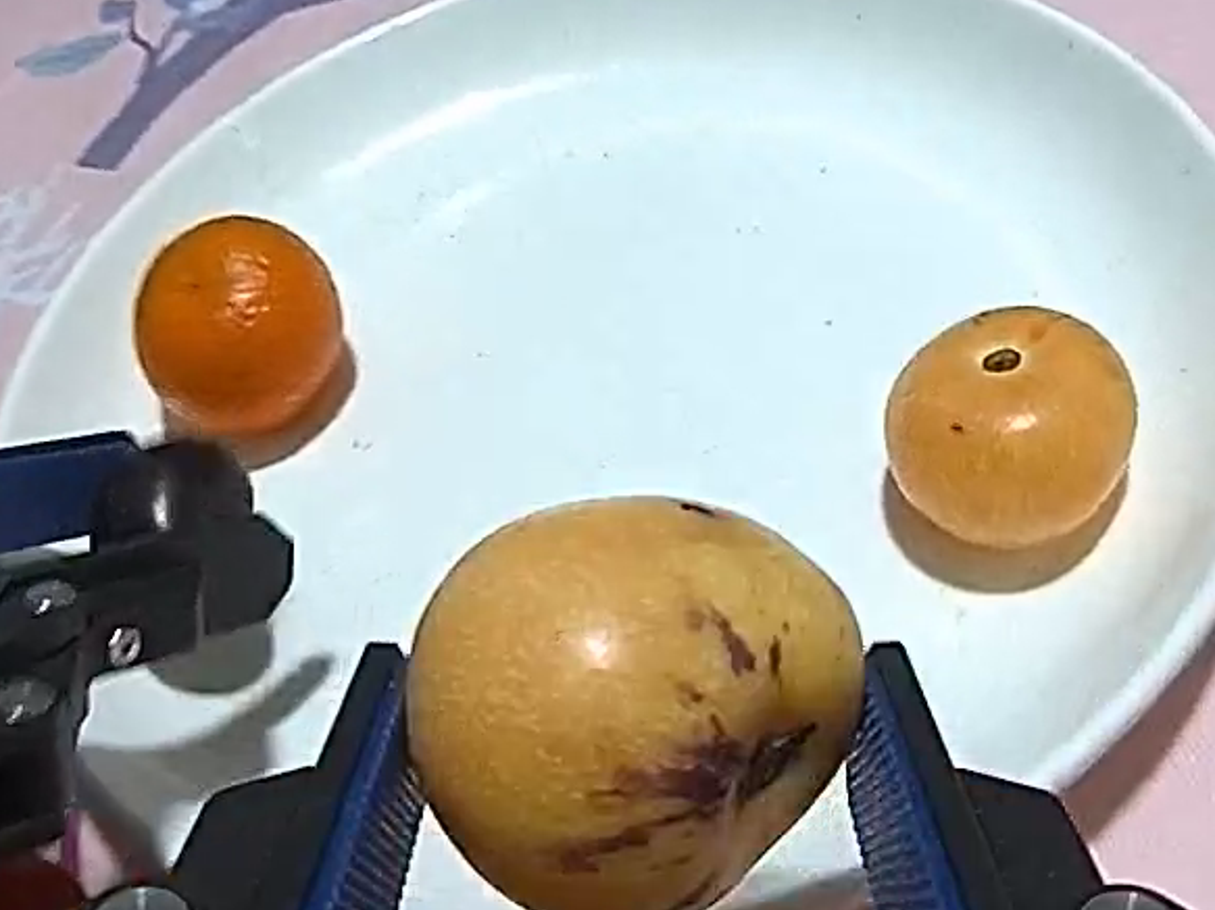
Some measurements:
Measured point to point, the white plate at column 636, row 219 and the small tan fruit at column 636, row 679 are 21.1 cm apart.
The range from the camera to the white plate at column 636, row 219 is 30.0 cm.
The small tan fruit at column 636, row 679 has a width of 3.6 cm.
